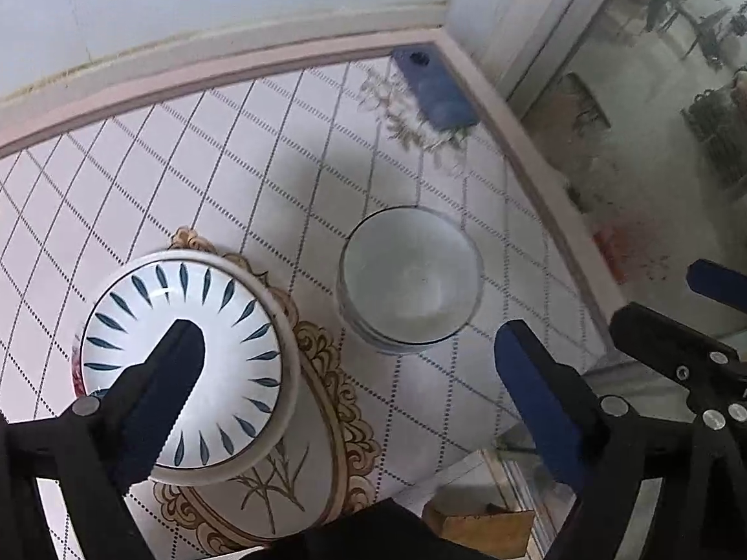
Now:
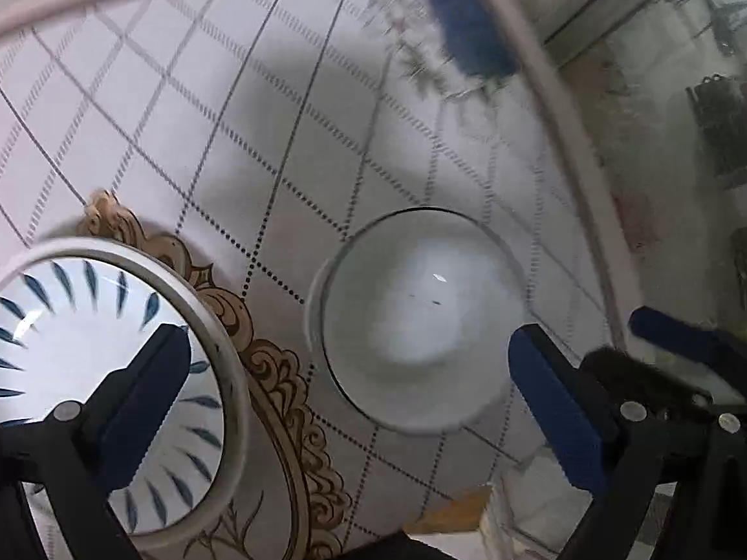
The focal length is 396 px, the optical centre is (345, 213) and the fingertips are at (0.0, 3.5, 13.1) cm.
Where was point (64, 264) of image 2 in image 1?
[165, 266]
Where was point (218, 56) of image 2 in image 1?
[258, 134]
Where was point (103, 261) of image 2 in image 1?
[195, 263]
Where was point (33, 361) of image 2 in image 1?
[131, 341]
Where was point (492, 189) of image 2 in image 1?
[466, 209]
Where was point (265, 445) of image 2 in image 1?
[309, 400]
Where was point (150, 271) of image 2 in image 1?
[227, 268]
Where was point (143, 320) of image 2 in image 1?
[221, 305]
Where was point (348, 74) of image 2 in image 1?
[351, 140]
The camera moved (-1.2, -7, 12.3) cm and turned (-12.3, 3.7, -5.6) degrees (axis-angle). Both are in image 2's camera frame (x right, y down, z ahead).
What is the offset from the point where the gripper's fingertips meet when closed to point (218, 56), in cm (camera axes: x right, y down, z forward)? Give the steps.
Match in image 1: (258, 134)
Lens distortion: too large to triangulate
Estimated depth ≈ 30.6 cm
Right of the camera ≈ -10.8 cm
Down from the camera ≈ -13.3 cm
Offset = (right, down, depth) − fingertips = (-10.8, -13.3, 30.6) − (0.0, 3.5, 13.1) = (-10.8, -16.8, 17.5) cm
Would closing now pinch that exact spot? no
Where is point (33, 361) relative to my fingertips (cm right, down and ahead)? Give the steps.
Match in image 1: (131, 341)
Lens distortion: too large to triangulate
Estimated depth ≈ 18.5 cm
Right of the camera ≈ -20.3 cm
Down from the camera ≈ 9.6 cm
Offset = (right, down, depth) − fingertips = (-20.3, 9.6, 18.5) − (0.0, 3.5, 13.1) = (-20.3, 6.1, 5.4) cm
Would closing now pinch that exact spot? no
